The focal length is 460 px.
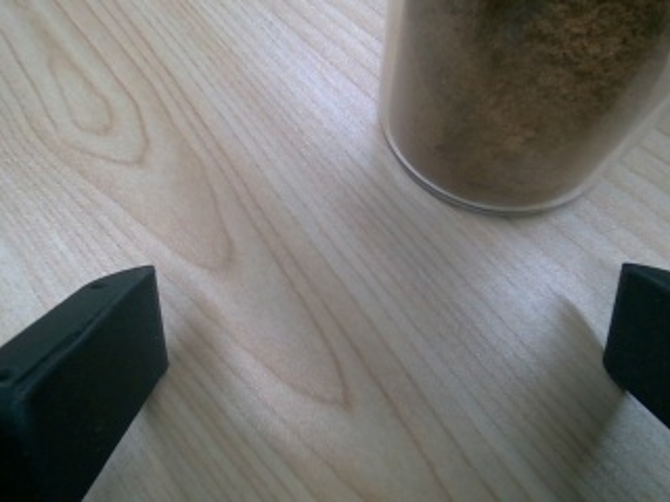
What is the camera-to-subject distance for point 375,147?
5.86 inches

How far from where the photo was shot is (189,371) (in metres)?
0.124

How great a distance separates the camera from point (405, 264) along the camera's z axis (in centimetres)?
13.5

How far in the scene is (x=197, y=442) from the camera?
117mm

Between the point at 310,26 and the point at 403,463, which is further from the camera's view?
the point at 310,26

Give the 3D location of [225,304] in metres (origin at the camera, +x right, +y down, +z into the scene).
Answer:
(-0.032, 0.015, 0.132)

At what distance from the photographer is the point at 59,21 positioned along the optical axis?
17.3cm

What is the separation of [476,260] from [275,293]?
0.198 feet

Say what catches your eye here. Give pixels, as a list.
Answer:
- spice-filled jar [528, 95]

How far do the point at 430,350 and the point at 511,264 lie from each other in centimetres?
3.7

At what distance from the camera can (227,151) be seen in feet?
0.489

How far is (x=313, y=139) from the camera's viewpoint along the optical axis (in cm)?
14.9

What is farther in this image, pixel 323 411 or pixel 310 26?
pixel 310 26

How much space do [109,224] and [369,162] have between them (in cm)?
8.2

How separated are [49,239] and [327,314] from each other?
0.086m

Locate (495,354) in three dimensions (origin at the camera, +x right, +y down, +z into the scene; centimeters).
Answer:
(4.5, 2.9, 12.7)

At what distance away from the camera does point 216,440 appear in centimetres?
11.7
